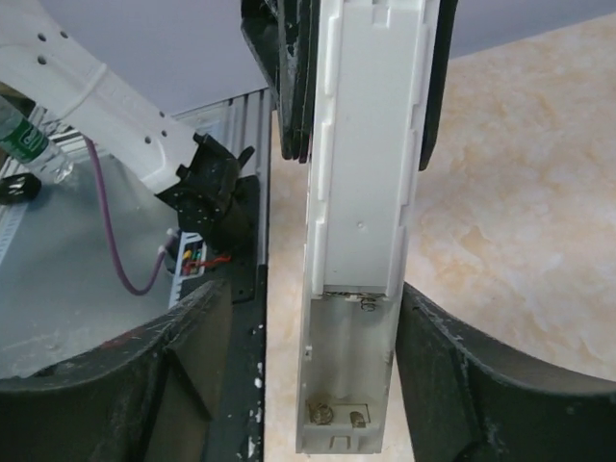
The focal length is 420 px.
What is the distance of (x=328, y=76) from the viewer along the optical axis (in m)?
0.101

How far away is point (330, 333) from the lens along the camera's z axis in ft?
0.407

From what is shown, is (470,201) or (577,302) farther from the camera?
(470,201)

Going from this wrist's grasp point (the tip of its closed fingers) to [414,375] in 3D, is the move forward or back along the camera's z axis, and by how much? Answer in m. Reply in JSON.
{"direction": "back", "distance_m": 0.031}

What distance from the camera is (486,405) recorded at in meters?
0.068

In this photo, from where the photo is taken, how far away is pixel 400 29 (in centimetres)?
9.8

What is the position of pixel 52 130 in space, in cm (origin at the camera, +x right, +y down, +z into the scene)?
(-52.2, -20.6, 85.9)

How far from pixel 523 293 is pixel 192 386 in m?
0.382

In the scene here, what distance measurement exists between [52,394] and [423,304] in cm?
9.3

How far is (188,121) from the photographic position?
750 mm

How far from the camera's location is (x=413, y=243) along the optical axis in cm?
47.2

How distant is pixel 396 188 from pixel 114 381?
0.078 meters

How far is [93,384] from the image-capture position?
6.3cm

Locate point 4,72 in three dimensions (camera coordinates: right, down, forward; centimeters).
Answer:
(-24.0, -12.5, 33.3)

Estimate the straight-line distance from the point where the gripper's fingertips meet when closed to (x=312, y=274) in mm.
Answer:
33

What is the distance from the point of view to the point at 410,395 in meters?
0.122

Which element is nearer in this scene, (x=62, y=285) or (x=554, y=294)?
(x=554, y=294)

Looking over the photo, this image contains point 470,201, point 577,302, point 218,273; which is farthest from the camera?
point 218,273

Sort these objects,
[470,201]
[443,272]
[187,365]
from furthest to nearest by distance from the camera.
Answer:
[470,201] → [443,272] → [187,365]

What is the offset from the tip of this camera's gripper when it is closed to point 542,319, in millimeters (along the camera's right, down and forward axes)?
(220, 61, 233)

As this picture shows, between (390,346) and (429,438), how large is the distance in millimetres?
29

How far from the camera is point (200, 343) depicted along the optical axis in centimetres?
11.4

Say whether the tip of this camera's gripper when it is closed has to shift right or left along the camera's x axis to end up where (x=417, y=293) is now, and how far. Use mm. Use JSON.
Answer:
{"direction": "right", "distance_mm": 34}

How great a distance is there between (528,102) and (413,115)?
519 millimetres

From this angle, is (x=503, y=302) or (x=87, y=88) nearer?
(x=87, y=88)

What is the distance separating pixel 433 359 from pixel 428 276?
0.359 meters

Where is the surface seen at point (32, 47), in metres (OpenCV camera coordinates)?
(-0.220, -0.146, 0.335)
